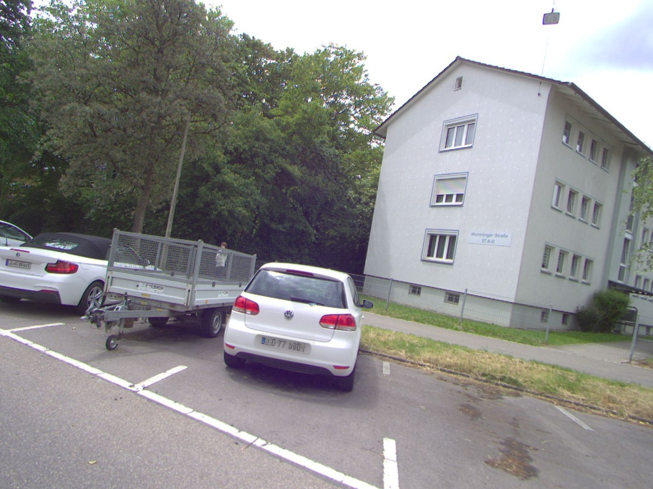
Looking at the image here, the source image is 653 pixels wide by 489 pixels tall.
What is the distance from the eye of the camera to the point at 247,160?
65.9ft

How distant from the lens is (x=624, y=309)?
18838 millimetres

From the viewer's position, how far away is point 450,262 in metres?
18.9

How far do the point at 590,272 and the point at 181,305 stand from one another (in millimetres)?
20412

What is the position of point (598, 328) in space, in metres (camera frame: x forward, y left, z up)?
(20.05, -13.15, -3.93)

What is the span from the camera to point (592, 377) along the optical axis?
7.90 m

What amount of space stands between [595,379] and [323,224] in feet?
57.1

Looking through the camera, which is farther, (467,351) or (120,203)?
(120,203)

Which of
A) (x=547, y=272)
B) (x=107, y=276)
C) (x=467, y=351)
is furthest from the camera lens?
(x=547, y=272)

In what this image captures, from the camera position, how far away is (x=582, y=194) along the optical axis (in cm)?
1847

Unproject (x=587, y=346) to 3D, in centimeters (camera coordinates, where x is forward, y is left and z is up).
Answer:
(1366, -860, -326)

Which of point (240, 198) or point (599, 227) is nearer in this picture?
point (240, 198)

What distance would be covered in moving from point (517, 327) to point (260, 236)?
501 inches

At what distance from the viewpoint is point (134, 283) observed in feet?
19.3

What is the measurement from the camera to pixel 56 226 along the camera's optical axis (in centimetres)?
2427

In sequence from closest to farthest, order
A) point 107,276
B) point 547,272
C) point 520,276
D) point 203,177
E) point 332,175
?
point 107,276, point 520,276, point 547,272, point 203,177, point 332,175

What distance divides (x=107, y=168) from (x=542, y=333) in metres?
15.6

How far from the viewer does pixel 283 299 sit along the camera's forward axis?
15.9ft

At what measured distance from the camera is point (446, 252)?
19189 millimetres

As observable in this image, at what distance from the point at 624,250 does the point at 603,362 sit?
44.6ft

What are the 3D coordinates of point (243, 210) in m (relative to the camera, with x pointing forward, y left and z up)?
(17.22, 3.59, 1.41)

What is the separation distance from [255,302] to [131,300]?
2294 millimetres
